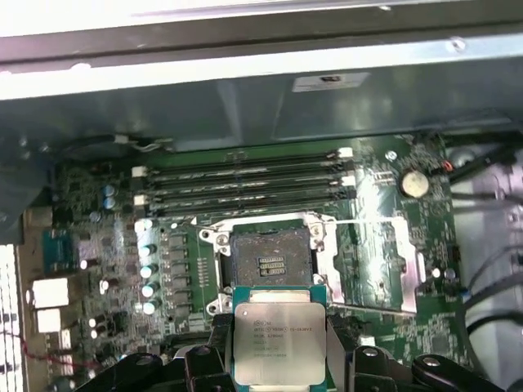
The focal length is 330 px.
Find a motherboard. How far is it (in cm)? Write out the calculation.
Location: (160, 232)
Endpoints: (49, 273), (455, 248)
Span in pixels = sqrt((455 - 49)^2 + (273 - 248)^2) = 407 px
True span ≈ 29.7 cm
Distance = focal length * true span / span in pixels = 330 * 29.7 / 407 = 24.1 cm
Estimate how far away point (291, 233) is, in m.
0.24
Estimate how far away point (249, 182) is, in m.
0.24
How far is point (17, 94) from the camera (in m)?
0.10
